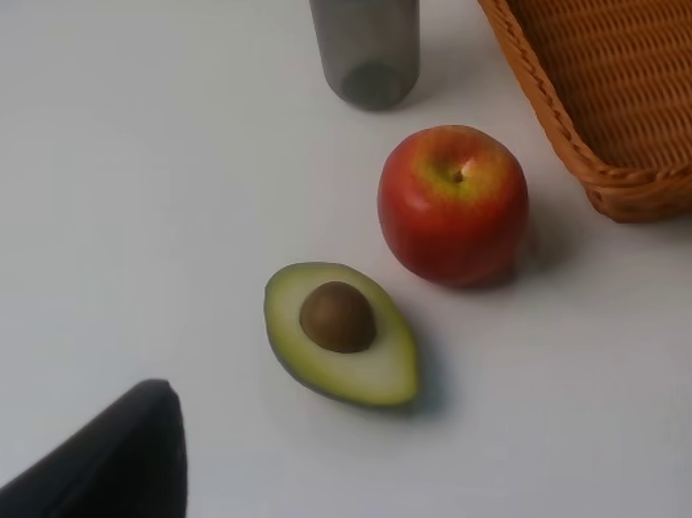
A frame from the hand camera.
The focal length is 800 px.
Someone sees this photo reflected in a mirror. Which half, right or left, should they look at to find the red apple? Left
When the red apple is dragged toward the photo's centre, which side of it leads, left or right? Left
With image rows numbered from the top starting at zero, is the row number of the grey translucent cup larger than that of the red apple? No
